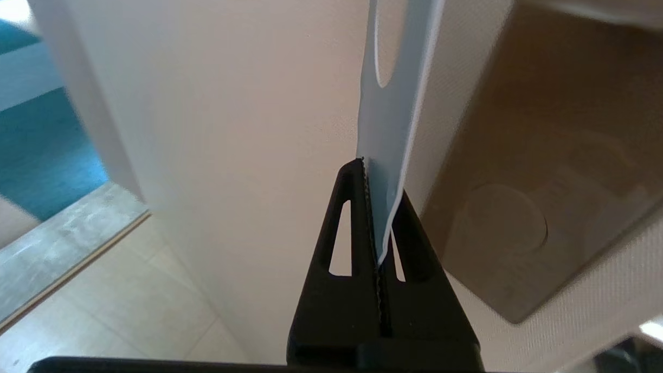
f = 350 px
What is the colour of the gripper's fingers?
Black

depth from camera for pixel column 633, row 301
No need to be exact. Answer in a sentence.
The camera is 13 cm from pixel column 633, row 301.

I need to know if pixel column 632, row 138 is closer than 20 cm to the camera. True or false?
true

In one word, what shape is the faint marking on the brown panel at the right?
Circle

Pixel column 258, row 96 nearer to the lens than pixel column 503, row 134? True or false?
false

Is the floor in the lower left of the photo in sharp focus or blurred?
Slightly blurred

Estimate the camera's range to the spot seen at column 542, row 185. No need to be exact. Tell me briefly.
14 cm or so.

